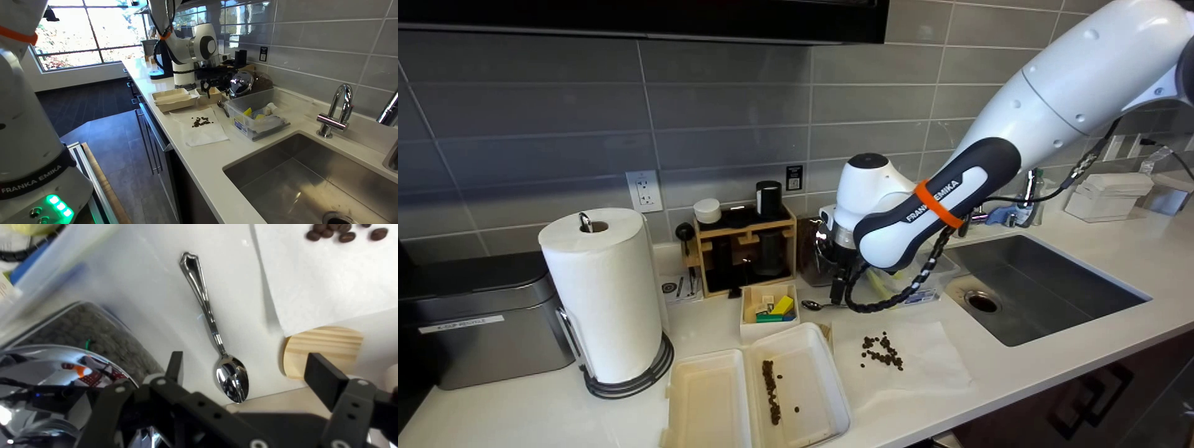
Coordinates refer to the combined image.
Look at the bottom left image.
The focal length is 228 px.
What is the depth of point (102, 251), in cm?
22.8
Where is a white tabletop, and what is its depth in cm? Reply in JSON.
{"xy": [239, 302], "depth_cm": 22.8}
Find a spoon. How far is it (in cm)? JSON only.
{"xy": [212, 322], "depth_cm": 23.8}
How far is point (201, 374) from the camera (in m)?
0.275
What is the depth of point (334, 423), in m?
0.078
